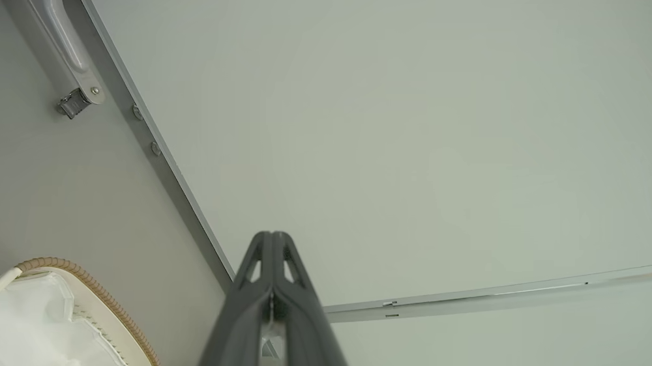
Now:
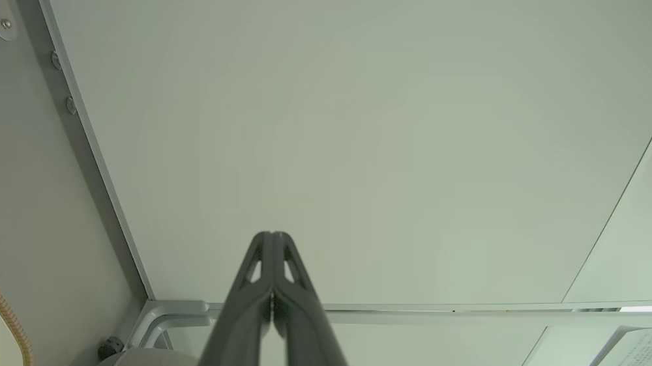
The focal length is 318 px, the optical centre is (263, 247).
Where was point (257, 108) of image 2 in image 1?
[322, 106]
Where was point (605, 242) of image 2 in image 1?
out of view
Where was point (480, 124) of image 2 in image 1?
[580, 58]
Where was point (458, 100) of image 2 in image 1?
[545, 38]
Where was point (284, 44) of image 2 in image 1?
[337, 36]
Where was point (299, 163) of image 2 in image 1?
[375, 150]
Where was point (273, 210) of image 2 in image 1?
[355, 203]
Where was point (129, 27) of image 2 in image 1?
[192, 64]
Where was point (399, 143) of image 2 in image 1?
[484, 102]
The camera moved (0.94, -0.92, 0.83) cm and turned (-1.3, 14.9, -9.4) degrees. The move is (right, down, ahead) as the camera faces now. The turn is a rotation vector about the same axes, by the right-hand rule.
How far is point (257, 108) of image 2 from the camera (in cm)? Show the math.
Same point in image 1: (322, 106)
Lens distortion: small
With the camera's turn undone = (322, 106) rotated by (1.3, -14.9, 9.4) degrees = (262, 105)
Parallax in x = 262 − 257 = 5 px, too small to triangulate
Depth by eye ≈ 61.7 cm
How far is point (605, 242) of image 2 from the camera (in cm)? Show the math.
Same point in image 1: out of view, so can't triangulate
Depth by eye ≈ 63.9 cm
